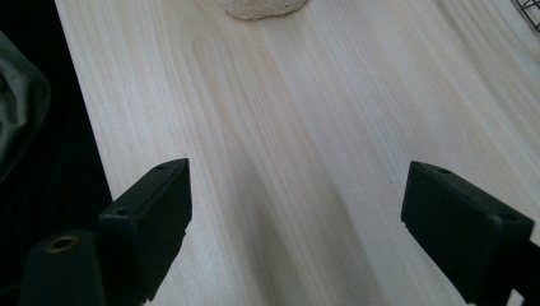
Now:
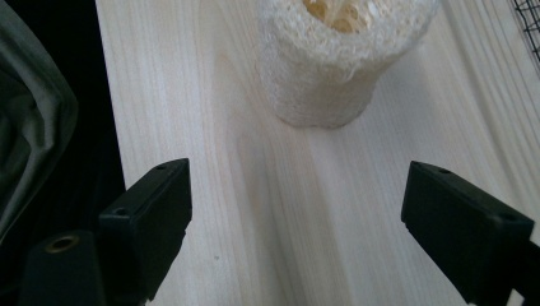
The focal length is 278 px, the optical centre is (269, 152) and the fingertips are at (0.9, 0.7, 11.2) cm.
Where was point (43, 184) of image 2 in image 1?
[21, 163]
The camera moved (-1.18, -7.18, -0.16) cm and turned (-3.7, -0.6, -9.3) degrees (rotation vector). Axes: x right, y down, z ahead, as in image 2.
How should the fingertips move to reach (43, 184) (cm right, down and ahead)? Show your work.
Same point in image 1: (21, 163)
Lens distortion: small
With the camera's turn undone = (21, 163) rotated by (3.7, 0.6, 9.3) degrees = (28, 105)
Shift in y = 105 - 184 = -79 px
Pixels from centre = 105 - 152 = -47 px
Depth = (focal length * move down - pixels from centre * move ahead) / shift = (278 * (-7.18) - (-47) * (-0.16)) / (-79) = (-1996.04 - 7.52) / (-79) = -2003.56 / (-79) = 25.4 cm
Right of the camera ≈ -20.9 cm
Down from the camera ≈ 2.9 cm
From the fingertips = (right, down, depth) - fingertips = (-20.9, 2.9, 25.4) - (0.9, 0.7, 11.2) = (-21.8, 2.2, 14.2) cm
Would closing now pinch that exact spot? no
